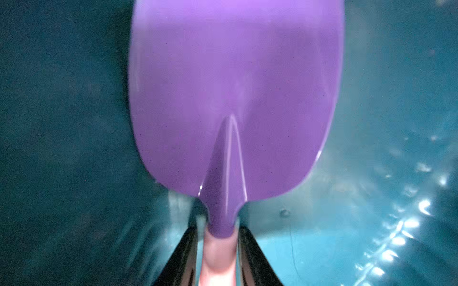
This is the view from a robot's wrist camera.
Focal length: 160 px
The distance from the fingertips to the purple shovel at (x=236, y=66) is 86 millimetres.
